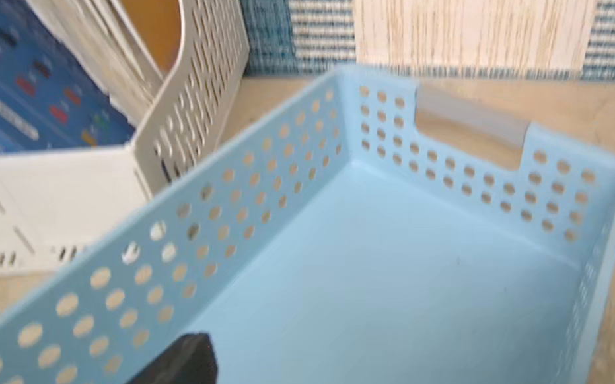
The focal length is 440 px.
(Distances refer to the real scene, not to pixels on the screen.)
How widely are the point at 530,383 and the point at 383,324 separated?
0.289ft

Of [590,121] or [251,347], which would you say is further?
[590,121]

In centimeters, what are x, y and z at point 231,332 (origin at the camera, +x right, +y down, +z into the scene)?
(-4.0, 7.5, 30.0)

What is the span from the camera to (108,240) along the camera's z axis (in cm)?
24.5

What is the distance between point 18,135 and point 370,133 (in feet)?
0.695

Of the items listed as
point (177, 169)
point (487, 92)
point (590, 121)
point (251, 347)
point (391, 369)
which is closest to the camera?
point (391, 369)

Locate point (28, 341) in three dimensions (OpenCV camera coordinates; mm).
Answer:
(-111, 55, 235)

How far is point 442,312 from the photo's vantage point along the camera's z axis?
278 mm

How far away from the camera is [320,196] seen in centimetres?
36.1

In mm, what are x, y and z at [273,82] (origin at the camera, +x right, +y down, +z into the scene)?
(-33, -107, 475)

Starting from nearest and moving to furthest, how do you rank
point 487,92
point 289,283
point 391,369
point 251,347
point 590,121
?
point 391,369 → point 251,347 → point 289,283 → point 590,121 → point 487,92

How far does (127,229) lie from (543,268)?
244 millimetres

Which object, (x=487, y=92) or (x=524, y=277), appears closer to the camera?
(x=524, y=277)

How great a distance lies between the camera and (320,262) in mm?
321

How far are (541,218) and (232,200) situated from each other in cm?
19.8

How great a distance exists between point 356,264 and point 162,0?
0.834 ft

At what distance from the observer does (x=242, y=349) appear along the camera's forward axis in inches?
11.48

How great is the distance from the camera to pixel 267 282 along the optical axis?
31.8cm

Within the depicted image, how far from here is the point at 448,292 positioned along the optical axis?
286 mm

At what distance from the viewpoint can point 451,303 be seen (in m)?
0.281

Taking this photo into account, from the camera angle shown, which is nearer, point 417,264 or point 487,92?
point 417,264

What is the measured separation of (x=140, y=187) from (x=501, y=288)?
0.746ft

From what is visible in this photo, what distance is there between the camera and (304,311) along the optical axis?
29.9 cm
